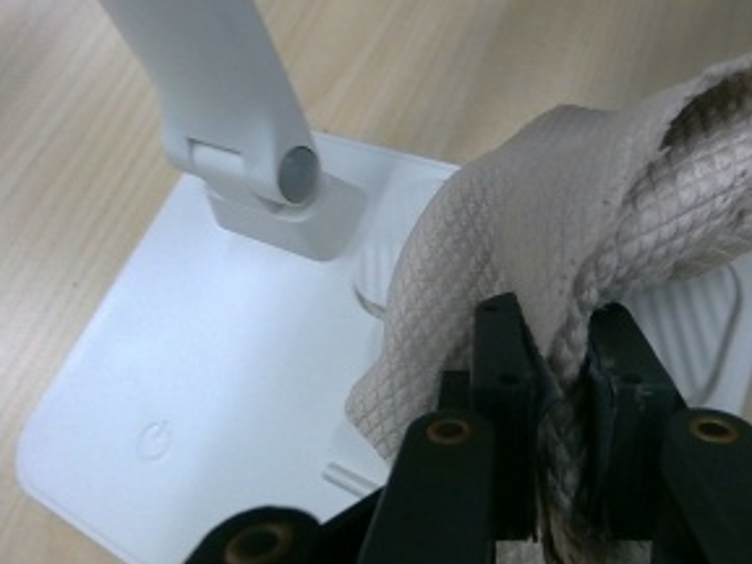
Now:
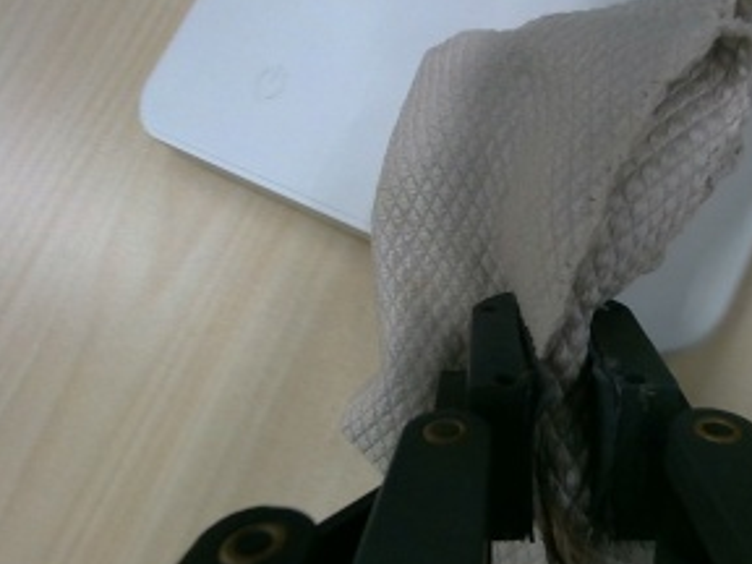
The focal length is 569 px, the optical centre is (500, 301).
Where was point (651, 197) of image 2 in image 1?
moved
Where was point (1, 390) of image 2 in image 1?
out of view
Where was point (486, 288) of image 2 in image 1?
moved
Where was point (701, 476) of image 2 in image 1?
on the gripper
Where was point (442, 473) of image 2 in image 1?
on the gripper
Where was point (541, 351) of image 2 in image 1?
on the gripper
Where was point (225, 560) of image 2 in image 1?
on the gripper
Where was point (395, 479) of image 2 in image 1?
on the gripper
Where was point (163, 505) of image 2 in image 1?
out of view
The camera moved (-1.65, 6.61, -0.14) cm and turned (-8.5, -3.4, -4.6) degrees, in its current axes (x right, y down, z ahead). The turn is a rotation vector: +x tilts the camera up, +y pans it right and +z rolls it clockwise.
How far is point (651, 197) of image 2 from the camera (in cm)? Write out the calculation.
Match in image 1: it moved, so can't triangulate
Depth by eye ≈ 8.7 cm
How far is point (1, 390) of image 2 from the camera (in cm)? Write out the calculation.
Match in image 1: out of view, so can't triangulate
Depth by eye ≈ 16.2 cm
